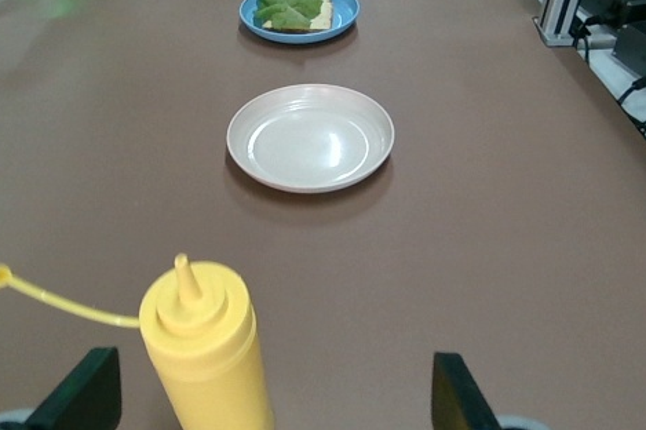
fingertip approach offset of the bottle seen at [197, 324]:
10.5cm
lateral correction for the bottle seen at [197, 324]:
Left
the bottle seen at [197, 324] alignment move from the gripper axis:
Left by 4.9cm, down by 3.2cm
